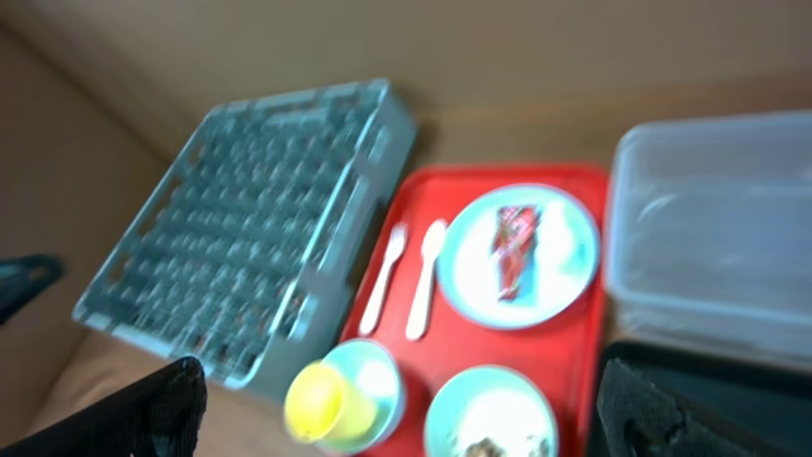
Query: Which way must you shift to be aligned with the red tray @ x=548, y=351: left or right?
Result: Looks like right.
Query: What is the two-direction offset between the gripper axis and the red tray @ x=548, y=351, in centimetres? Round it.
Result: The gripper should go 15 cm right and 23 cm down.
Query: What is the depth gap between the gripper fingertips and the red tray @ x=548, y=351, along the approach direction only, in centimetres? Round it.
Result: About 27 cm along the axis.
